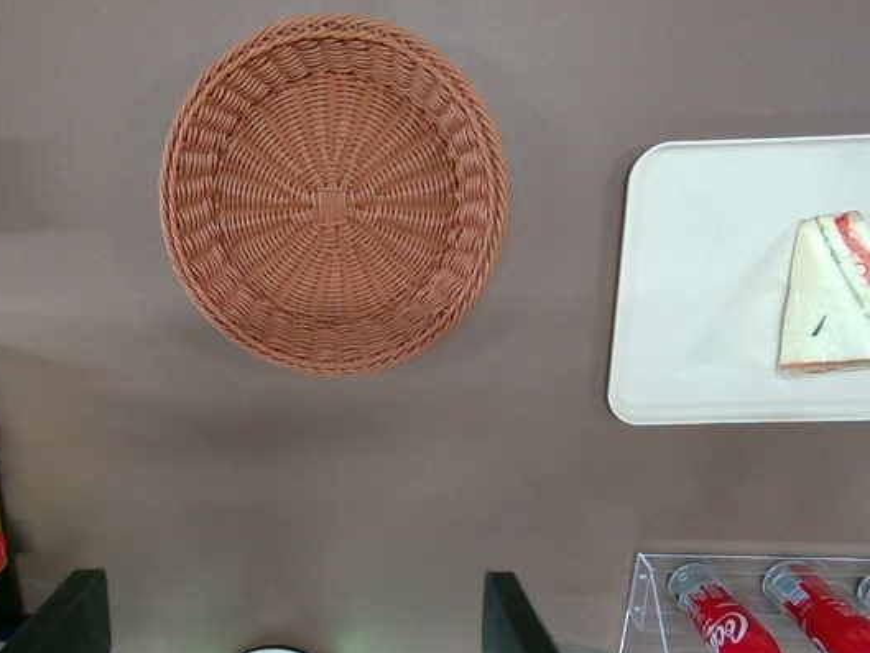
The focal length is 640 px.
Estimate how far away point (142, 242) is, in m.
0.604
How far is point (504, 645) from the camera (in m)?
0.126
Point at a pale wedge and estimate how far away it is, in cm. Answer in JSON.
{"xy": [824, 295], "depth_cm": 58.3}
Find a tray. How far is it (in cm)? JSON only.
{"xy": [706, 288], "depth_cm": 59.4}
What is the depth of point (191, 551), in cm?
70.8
